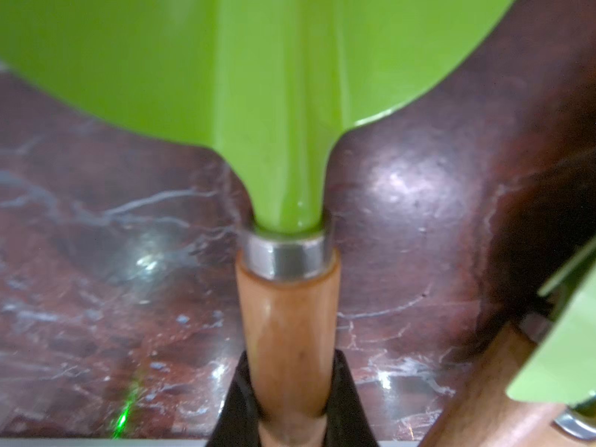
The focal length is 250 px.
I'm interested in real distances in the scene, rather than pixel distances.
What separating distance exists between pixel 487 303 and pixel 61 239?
5.14 inches

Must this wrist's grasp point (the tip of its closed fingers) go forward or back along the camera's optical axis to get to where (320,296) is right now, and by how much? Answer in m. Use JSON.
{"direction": "back", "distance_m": 0.040}

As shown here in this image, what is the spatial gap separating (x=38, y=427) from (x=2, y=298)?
0.448ft

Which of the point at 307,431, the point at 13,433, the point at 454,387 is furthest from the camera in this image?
the point at 13,433

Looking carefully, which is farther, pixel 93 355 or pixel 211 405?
pixel 211 405

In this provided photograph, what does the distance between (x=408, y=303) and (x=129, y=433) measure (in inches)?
7.70

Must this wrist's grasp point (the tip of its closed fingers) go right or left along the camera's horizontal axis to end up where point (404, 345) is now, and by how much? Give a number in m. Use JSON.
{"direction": "right", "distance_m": 0.044}

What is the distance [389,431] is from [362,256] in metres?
0.159

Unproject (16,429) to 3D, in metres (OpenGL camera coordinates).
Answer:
(-0.175, -0.120, -0.152)

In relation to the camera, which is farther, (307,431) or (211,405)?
(211,405)

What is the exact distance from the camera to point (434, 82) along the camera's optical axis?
0.145ft

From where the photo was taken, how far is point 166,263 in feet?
0.234

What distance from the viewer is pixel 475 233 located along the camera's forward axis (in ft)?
0.223

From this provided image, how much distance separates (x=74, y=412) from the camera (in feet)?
0.451

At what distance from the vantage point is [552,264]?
7.6 centimetres

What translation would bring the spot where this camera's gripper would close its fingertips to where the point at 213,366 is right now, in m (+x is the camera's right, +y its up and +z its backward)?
(-0.036, -0.008, -0.013)

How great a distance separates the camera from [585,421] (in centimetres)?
8.4

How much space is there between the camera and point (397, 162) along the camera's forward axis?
55 mm

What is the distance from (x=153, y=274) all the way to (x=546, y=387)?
0.117 metres

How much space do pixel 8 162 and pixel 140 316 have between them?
0.180ft

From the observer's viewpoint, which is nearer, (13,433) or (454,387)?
(454,387)

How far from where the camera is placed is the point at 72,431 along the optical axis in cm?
15.7

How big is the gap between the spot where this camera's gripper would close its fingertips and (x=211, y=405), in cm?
7.3

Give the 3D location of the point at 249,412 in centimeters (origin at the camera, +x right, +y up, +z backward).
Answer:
(-1.3, -4.9, -6.9)

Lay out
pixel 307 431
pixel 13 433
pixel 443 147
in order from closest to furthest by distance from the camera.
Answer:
pixel 443 147
pixel 307 431
pixel 13 433

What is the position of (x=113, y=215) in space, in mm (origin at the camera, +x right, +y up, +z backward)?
(-46, 2, -61)

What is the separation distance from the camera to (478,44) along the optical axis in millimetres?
43
